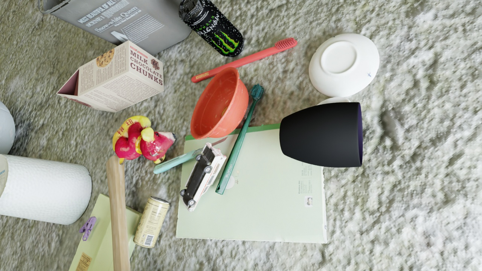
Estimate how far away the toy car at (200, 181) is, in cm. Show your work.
Edge pixels: (218, 149), (187, 208)
Physical size ≈ 10.8 cm
Size in pixels = √((218 - 187)² + (208 - 149)²) = 67 px
Focal length ≈ 350 px
Distance from the camera = focal length · physical size / size in pixels = 350 · 10.8 / 67 = 56.4 cm
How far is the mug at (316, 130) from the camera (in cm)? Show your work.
Edge pixels: (279, 135), (362, 135)
Physical size ≈ 11.3 cm
Size in pixels = 362 - 279 = 83 px
Distance from the camera = focal length · physical size / size in pixels = 350 · 11.3 / 83 = 47.7 cm
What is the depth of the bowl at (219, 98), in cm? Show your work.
Edge pixels: (235, 67), (199, 139)
Physical size ≈ 13.0 cm
Size in pixels = √((235 - 199)² + (139 - 67)²) = 80 px
Distance from the camera = focal length · physical size / size in pixels = 350 · 13.0 / 80 = 56.9 cm
